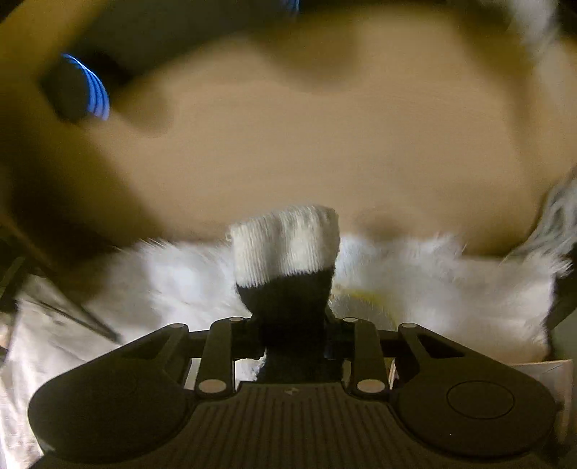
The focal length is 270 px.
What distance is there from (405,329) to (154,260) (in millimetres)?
282

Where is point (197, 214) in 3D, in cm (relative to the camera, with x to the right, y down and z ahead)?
(-9.4, -2.8, 25.7)

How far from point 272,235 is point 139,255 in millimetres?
257

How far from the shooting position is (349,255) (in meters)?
0.269

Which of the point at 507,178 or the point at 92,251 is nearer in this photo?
the point at 507,178

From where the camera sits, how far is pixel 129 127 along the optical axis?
18.7 cm

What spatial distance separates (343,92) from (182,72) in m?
0.111

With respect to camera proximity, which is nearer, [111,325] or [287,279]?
[287,279]

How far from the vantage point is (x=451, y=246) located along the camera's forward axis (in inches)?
9.01

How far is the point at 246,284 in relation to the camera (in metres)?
0.104

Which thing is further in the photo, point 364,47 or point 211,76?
point 211,76

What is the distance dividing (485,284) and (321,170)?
0.196m

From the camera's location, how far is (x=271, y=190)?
226 mm

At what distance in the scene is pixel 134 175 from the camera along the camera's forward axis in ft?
0.746

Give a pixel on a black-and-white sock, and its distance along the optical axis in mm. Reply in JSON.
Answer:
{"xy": [284, 248], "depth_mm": 101}

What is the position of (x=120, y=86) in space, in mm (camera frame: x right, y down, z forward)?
(-132, -120, 151)

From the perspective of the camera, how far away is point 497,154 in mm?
155

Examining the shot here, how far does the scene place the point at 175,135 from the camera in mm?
191
